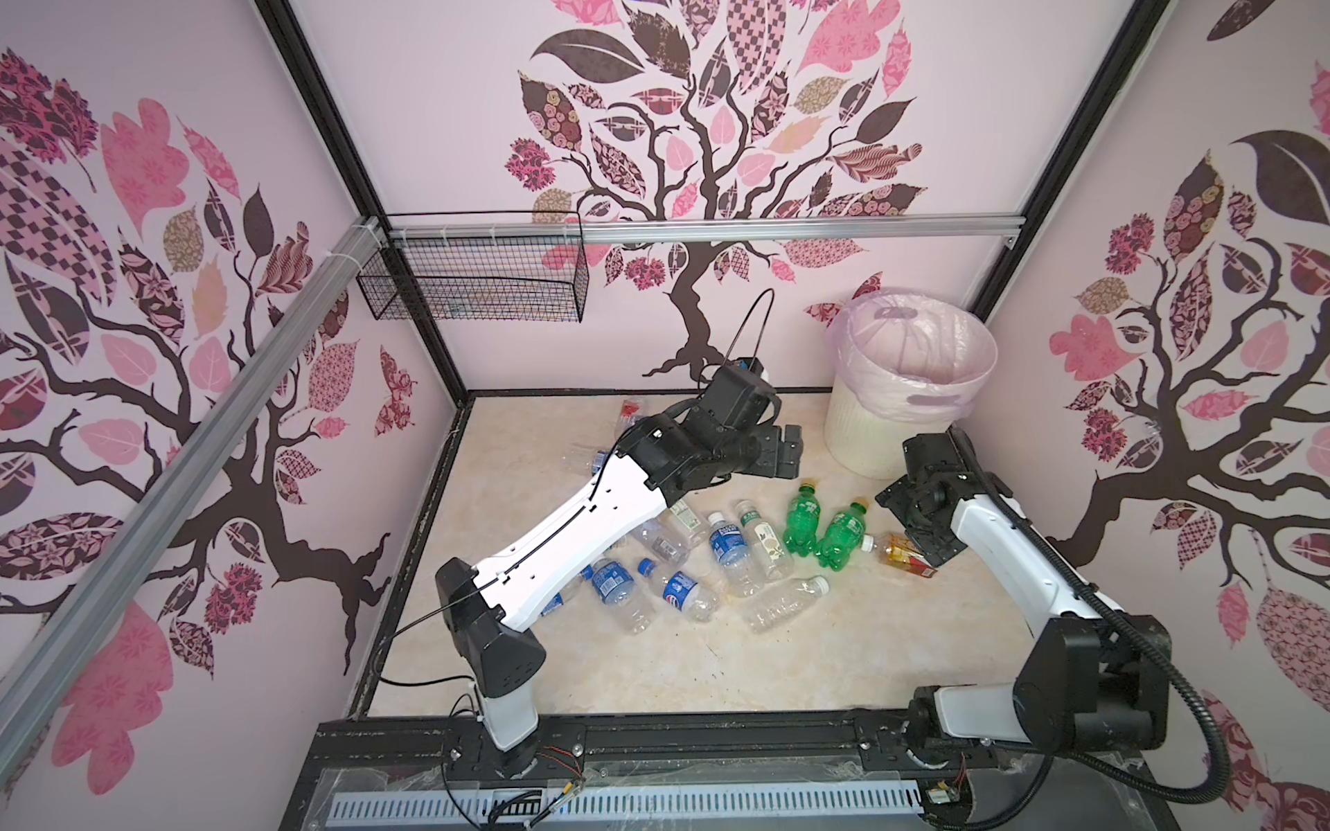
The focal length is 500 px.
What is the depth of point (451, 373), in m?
1.183
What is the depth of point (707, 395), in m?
0.524
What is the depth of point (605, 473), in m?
0.475
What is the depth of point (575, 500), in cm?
46.9
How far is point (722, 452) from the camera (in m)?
0.538
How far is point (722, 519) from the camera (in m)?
0.964
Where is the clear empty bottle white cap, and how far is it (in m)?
(785, 598), 0.893 m
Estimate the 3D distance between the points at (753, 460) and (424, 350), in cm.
84.9
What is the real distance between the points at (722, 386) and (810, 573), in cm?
55.3
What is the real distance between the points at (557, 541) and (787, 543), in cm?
57.9
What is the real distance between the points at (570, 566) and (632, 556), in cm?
50.5
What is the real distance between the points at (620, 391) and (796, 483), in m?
0.494
